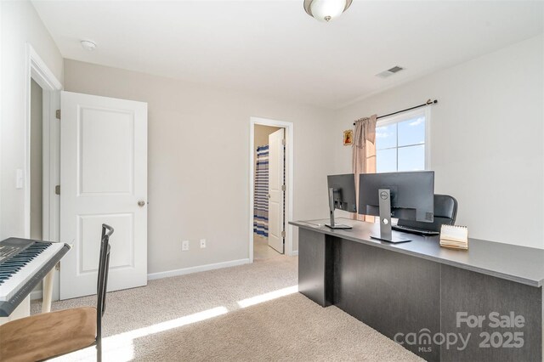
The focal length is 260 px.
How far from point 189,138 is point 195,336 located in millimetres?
2279

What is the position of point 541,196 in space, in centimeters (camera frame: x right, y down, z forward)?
(239, 14, 232)

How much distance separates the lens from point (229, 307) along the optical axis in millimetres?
2480

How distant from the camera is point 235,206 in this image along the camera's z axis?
3.74 metres

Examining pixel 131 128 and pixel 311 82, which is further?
pixel 311 82

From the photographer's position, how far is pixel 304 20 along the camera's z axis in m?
2.14

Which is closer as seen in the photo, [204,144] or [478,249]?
[478,249]

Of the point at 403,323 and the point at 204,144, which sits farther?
the point at 204,144

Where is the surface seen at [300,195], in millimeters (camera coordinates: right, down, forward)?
(471, 246, 4324)

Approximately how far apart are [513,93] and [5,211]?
4.14 m

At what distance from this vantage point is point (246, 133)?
381 cm

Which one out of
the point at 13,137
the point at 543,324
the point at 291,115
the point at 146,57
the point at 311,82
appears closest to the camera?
the point at 543,324

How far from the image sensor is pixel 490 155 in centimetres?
265

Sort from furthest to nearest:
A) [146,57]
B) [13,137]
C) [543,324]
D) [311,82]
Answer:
[311,82]
[146,57]
[13,137]
[543,324]

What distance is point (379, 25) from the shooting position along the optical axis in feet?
7.23

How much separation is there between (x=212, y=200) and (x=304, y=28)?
7.63 feet

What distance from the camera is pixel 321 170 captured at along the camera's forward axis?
451 centimetres

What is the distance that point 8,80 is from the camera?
158 centimetres

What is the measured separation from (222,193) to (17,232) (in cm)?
215

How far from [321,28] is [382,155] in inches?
88.5

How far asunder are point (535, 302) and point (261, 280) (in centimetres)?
242

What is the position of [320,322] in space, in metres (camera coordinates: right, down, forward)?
(0.41, 1.20, 2.21)

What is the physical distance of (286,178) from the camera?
430 centimetres
